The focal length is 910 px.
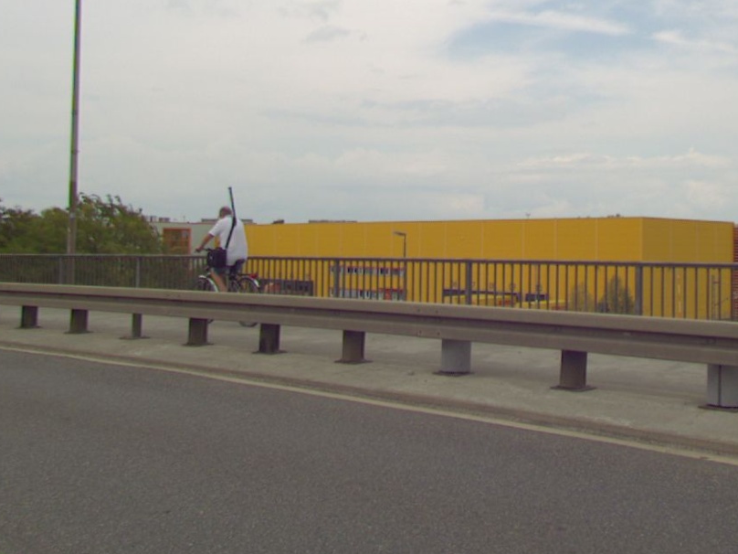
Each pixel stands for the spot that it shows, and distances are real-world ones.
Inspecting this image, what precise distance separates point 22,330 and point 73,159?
23.3 feet

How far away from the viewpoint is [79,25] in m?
18.7

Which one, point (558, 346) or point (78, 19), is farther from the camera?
point (78, 19)

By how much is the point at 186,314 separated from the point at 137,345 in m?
2.76

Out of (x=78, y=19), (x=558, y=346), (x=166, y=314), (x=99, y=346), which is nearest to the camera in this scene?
(x=558, y=346)

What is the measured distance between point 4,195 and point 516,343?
50.6m

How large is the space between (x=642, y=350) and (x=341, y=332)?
356cm

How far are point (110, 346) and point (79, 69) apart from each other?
32.5 ft

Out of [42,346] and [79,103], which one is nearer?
[42,346]

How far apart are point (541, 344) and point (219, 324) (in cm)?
445

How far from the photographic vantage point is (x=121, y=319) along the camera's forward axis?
41.5 feet

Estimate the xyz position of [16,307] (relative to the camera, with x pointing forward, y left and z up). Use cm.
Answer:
(1541, 557, -45)

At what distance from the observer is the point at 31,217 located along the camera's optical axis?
55.2 meters

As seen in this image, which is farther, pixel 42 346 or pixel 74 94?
pixel 74 94

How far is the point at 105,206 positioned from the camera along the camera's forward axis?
59.7 meters

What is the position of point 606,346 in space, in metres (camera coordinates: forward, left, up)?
(9.05, -2.41, -0.68)

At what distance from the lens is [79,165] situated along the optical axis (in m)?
18.8

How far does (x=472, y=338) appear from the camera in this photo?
32.3ft

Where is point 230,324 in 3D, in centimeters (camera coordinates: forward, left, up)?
(1180, 170, -56)

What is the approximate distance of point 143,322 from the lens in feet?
39.7

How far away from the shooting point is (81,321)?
12661mm

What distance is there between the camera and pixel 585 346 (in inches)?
358

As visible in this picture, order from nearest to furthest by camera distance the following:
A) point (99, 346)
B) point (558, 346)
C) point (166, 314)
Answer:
point (558, 346) → point (99, 346) → point (166, 314)
